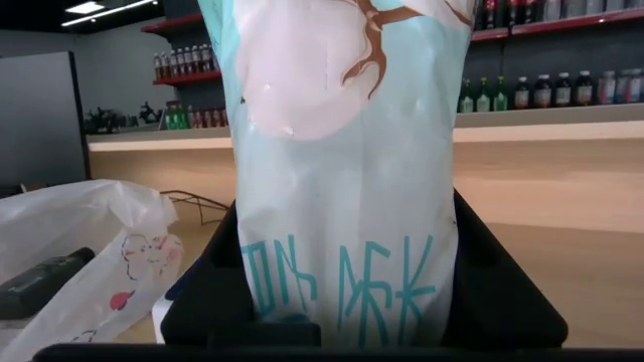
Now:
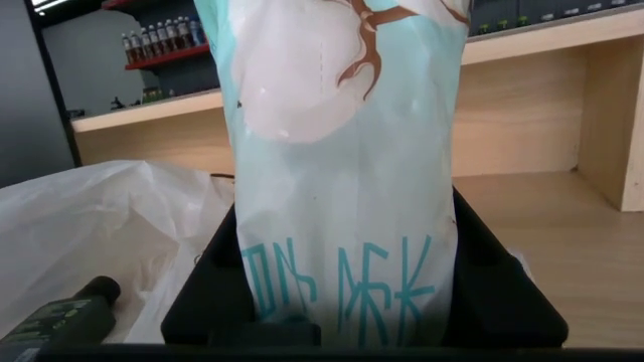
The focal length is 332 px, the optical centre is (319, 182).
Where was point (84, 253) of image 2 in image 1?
[73, 232]
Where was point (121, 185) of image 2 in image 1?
[97, 195]
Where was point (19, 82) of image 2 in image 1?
[57, 112]
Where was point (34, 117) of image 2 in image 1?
[63, 136]
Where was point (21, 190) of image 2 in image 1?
[42, 192]
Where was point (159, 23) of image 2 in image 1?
[187, 48]
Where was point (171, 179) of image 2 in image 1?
[126, 195]
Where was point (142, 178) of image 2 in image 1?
[110, 192]
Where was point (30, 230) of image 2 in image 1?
[44, 214]
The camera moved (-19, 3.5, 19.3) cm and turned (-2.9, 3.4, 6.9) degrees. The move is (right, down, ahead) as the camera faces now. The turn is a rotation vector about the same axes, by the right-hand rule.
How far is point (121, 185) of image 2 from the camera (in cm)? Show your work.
In image 1: (97, 195)
Lens distortion: small
Without the rotation = (97, 195) rotated by (2.9, -3.4, -6.9) degrees = (70, 207)
Disparity in x = 70 − 121 = -51 px
Pixels from centre = 70 − 319 = -249 px
Depth = (focal length × move right − pixels from centre × move ahead) / disparity = (332 × (-19) − (-249) × 19.3) / (-51) = (-6308 − (-4805.7)) / (-51) = -1502.3 / (-51) = 29.5 cm
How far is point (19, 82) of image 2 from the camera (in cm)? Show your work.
In image 1: (57, 112)
Lens distortion: small
Without the rotation = (57, 112) rotated by (2.9, -3.4, -6.9) degrees = (12, 126)
Disparity in y = 126 − 82 = 44 px
Pixels from centre = 126 − 182 = -56 px
Depth = (focal length × move down − pixels from centre × move ahead) / disparity = (332 × 3.5 − (-56) × 19.3) / 44 = (1162 − (-1080.8)) / 44 = 2242.8 / 44 = 51.0 cm
